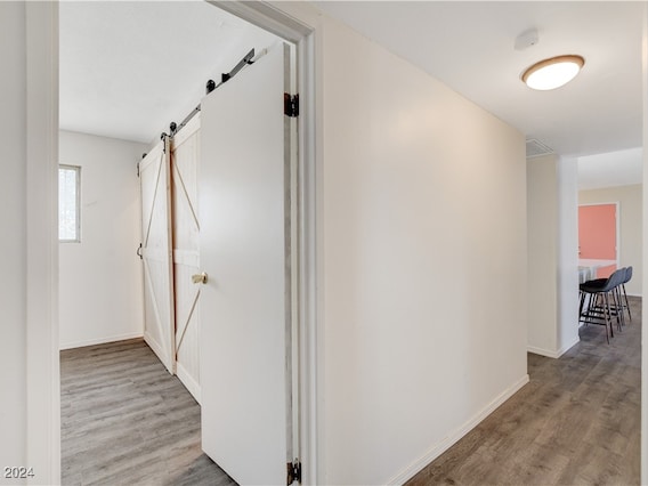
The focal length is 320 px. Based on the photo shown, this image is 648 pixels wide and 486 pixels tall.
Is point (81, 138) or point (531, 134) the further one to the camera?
point (81, 138)

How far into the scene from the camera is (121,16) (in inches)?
70.8

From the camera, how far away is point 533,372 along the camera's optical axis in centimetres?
308

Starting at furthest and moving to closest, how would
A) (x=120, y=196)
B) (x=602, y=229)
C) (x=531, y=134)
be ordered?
1. (x=602, y=229)
2. (x=120, y=196)
3. (x=531, y=134)

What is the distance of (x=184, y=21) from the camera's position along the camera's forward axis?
1.80m

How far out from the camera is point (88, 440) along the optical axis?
6.94ft

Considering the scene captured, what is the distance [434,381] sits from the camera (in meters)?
1.91

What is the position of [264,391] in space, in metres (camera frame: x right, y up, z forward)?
(-0.28, -0.70, 1.52)

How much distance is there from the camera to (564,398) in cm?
256

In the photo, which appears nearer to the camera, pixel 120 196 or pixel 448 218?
pixel 448 218

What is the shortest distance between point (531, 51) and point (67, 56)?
2.86 meters

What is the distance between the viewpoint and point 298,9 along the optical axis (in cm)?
125

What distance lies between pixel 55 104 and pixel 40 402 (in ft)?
2.36

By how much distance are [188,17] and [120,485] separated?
8.32 ft

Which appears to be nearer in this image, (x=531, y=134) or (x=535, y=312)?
(x=531, y=134)

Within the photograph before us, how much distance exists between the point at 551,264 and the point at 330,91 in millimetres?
3384

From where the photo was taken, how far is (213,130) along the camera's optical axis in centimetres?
184

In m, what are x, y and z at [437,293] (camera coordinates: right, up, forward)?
(0.70, -0.31, 1.93)

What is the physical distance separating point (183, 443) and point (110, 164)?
137 inches

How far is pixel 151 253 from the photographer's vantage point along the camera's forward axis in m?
3.69

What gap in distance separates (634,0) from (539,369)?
3097mm

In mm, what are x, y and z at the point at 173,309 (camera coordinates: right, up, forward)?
(-1387, -619, 3025)

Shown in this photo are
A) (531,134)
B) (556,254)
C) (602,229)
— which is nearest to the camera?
(531,134)
